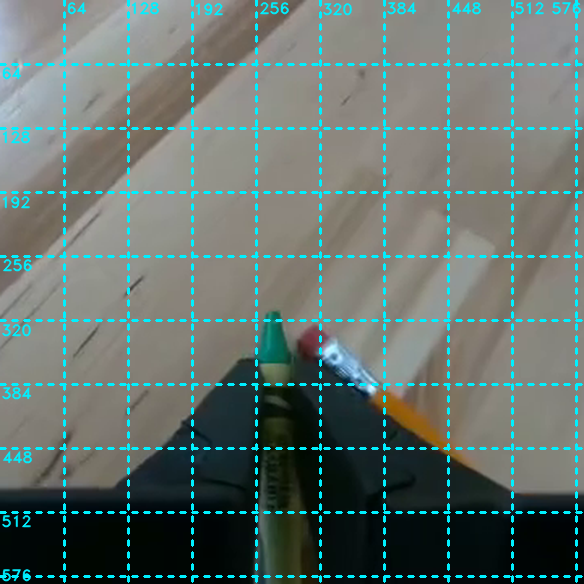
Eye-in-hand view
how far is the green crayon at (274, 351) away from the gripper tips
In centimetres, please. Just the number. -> 0.8
